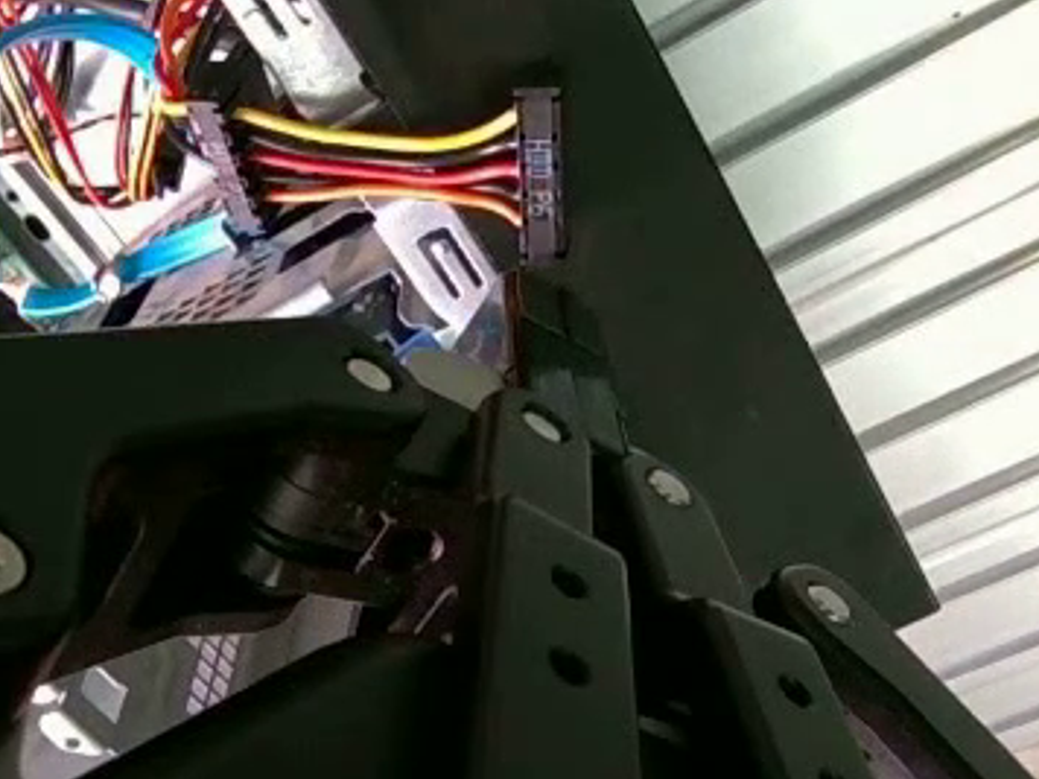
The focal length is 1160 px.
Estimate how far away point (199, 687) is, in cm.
29.0
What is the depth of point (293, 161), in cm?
16.9
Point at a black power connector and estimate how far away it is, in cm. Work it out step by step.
Position in the image: (538, 176)
Opposite edges: (537, 88), (543, 263)
Apparent size = sqrt((543 - 537)**2 + (263 - 88)**2) = 175 px
Real size ~ 2.3 cm
Distance = focal length * real size / apparent size = 1160 * 2.3 / 175 = 15.2 cm
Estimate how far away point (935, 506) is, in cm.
41.9
